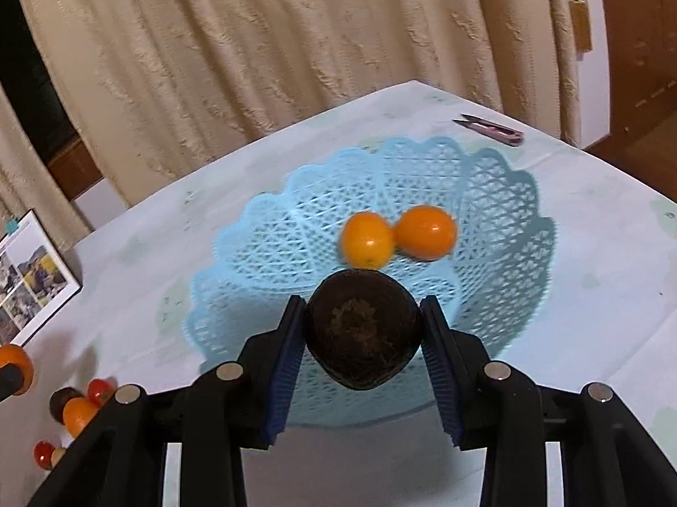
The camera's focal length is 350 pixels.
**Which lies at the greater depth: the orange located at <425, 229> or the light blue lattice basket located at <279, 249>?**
The light blue lattice basket

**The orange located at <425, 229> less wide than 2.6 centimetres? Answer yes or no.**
No

